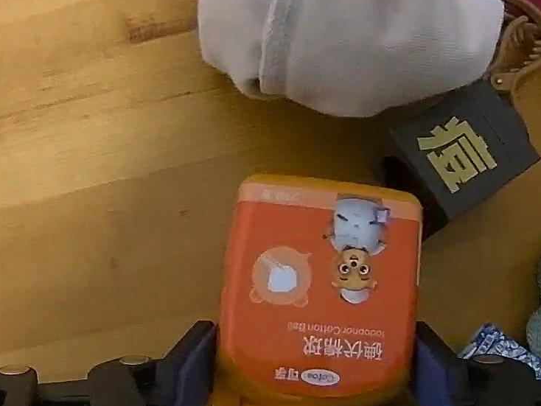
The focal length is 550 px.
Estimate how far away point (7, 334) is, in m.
0.175
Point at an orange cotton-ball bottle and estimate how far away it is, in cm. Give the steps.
Pixel: (318, 302)
Endpoints: (218, 322), (414, 341)
Apparent span = sqrt((414 - 218)^2 + (341 - 322)^2) = 197 px
Real span: about 4.8 cm
Depth = focal length * real span / apparent span = 550 * 4.8 / 197 = 13.4 cm
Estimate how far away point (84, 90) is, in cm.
20.3
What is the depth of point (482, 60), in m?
0.170
